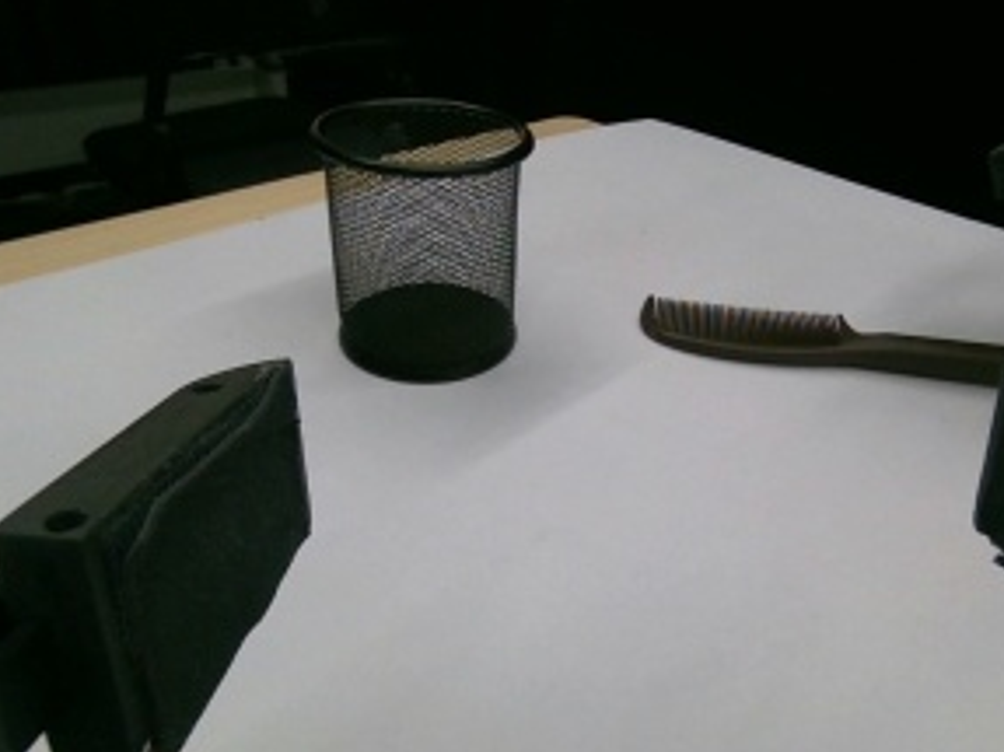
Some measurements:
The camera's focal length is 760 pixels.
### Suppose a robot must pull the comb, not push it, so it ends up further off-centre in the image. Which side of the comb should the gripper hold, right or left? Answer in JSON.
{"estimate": "right"}

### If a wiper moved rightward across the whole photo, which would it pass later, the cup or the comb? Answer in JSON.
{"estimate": "the comb"}

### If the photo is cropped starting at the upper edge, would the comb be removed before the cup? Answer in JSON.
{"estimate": "no"}

